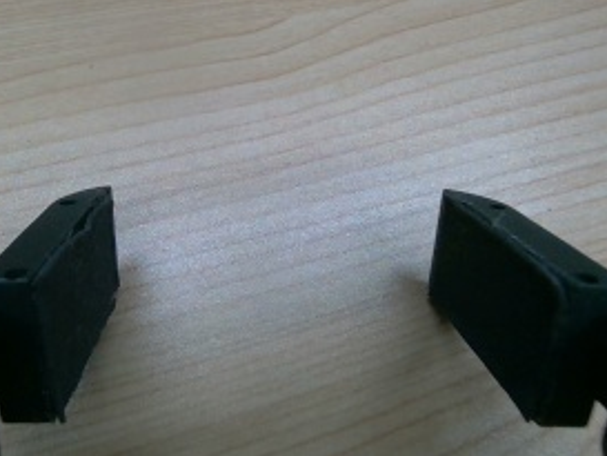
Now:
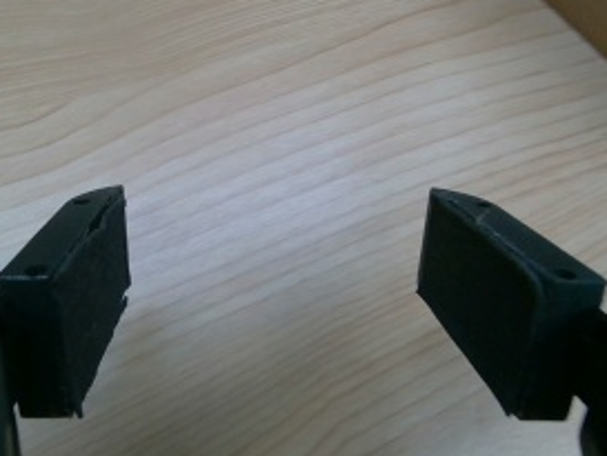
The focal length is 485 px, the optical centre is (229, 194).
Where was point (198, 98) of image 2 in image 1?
[419, 25]
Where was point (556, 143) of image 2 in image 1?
out of view
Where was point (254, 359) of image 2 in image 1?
hidden
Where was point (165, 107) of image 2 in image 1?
[386, 30]
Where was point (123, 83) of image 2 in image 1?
[341, 4]
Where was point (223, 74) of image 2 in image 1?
[443, 5]
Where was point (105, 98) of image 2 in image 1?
[324, 17]
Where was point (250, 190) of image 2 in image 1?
[481, 116]
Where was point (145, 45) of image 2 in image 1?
out of view
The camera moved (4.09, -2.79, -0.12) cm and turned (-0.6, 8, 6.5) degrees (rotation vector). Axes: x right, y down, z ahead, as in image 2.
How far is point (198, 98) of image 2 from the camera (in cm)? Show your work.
In image 1: (419, 25)
Lens distortion: small
Without the rotation = (419, 25) rotated by (0.6, -8, -6.5) degrees = (326, 10)
Parallax in x = 326 - 198 = 128 px
Pixels from centre = 326 - 229 = 97 px
Depth = (focal length * move right - pixels from centre * move ahead) / parallax = (485 * 4.09 - 97 * (-0.12)) / 128 = (1983.65 - (-11.64)) / 128 = 1995.29 / 128 = 15.6 cm
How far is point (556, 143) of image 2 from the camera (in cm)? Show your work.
In image 1: out of view, so can't triangulate
Estimated depth ≈ 15.7 cm
